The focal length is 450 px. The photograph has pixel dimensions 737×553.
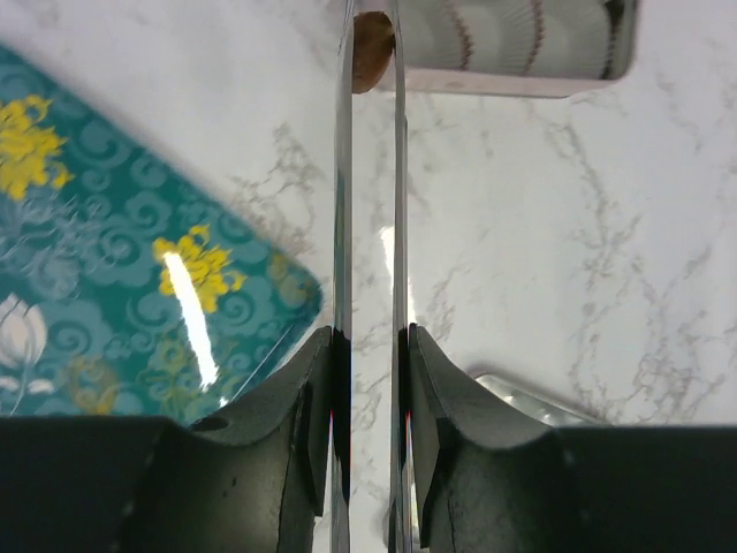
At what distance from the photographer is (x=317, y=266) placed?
341 millimetres

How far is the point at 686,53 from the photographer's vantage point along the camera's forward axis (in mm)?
378

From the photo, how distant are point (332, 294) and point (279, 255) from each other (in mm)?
51

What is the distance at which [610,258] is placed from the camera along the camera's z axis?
40.3 cm

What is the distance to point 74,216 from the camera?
29.1 centimetres

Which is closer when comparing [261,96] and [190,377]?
[261,96]

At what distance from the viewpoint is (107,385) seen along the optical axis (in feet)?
1.045

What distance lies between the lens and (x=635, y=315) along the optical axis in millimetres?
423

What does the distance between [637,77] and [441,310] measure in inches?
9.97

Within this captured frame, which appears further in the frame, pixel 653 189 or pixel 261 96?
pixel 653 189

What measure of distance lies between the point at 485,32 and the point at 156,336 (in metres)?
0.316

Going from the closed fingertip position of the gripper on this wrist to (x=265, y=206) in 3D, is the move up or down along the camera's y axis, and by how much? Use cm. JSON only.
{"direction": "up", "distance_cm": 7.0}

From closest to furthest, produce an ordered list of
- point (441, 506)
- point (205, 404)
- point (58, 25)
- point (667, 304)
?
point (441, 506)
point (58, 25)
point (205, 404)
point (667, 304)

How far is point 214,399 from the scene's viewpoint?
340mm

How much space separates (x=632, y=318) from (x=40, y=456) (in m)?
0.474

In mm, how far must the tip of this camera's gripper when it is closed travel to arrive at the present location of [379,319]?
214

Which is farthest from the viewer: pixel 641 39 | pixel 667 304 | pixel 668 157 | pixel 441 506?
pixel 667 304

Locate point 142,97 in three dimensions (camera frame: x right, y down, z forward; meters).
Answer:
(-0.151, -0.118, 0.291)

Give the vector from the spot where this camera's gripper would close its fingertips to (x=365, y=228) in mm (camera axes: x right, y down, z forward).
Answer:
(-6, -56, 195)

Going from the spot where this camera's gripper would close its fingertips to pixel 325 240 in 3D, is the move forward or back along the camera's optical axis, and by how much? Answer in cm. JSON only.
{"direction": "forward", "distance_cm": 18.9}

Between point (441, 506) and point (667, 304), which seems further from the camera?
point (667, 304)

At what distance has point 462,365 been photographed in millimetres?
390

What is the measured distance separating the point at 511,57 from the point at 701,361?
365 mm

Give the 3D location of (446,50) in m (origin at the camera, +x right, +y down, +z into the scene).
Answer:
(0.049, -0.156, 0.307)

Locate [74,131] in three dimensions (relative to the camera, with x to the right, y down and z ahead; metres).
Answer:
(-0.189, -0.092, 0.281)

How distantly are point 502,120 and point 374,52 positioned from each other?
17.6 cm

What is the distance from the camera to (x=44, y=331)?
0.988 feet
